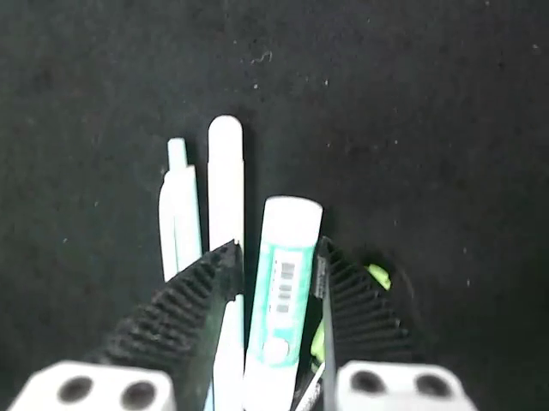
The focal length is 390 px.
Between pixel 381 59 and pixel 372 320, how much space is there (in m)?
0.09

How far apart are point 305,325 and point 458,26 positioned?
12.1 cm

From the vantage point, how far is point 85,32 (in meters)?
0.14

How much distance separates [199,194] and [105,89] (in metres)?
0.05

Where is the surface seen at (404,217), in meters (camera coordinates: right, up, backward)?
(0.050, -0.006, -0.145)

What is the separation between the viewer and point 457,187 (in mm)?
141

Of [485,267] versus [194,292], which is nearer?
[194,292]

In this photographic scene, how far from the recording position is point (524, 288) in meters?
0.15

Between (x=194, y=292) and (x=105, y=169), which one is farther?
(x=105, y=169)

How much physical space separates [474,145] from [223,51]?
93 millimetres

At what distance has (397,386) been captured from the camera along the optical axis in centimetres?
7.6

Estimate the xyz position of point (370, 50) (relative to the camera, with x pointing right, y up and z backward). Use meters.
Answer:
(0.034, 0.050, -0.132)

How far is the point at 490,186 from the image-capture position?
13.9cm

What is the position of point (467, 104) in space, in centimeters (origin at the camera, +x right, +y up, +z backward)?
(6.7, 3.3, -13.3)

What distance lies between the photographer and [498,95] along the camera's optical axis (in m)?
0.13

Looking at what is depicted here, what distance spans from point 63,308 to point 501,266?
0.579ft

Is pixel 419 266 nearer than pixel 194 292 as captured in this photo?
No

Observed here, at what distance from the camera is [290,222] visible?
0.12 m

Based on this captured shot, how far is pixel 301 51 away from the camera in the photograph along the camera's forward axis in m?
0.13

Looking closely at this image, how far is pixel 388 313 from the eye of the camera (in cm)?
9.7

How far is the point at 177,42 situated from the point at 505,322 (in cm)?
16.2
